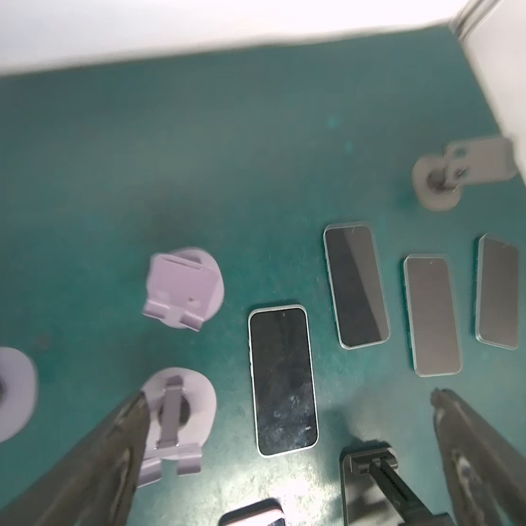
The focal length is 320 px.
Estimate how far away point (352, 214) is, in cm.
44.9
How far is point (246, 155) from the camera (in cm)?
43.2
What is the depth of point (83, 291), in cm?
35.0
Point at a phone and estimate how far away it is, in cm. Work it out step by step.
Pixel: (278, 325)
Edges: (253, 383), (313, 377)
Size in the image = sqrt((313 - 253)^2 + (383 - 377)^2) = 60 px
Actual size: about 7.2 cm
Depth = focal length * actual size / size in the image = 320 * 7.2 / 60 = 38.4 cm
